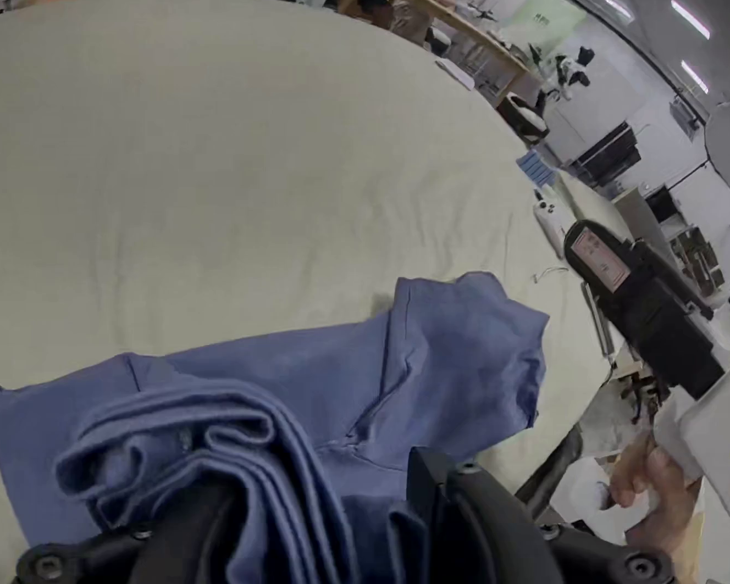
Tell me whether the spot at (173, 315) is closer to the camera than the spot at (493, 64). Write 1 for yes and 0 for no.
1
Please tell me the depth of the spot at (470, 213) as seen from the camera.
420 millimetres
Let me know the depth of the spot at (126, 278).
167 millimetres
What distance separates the spot at (331, 167) from the camera?
315 millimetres
Give me the range from the camera to the spot at (123, 151).
201 millimetres
How far does the camera sit from the spot at (111, 334)?
148 millimetres
